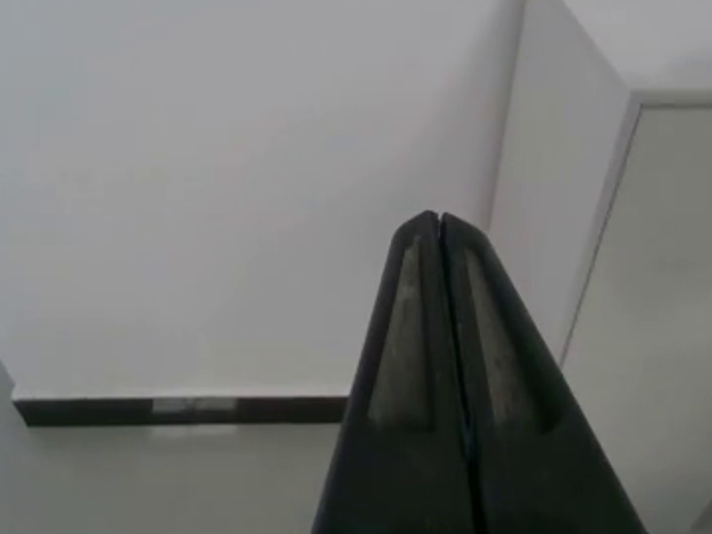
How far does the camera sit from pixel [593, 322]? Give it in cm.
58.2
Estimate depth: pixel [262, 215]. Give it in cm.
84.5
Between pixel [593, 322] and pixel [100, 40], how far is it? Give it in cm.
56.6
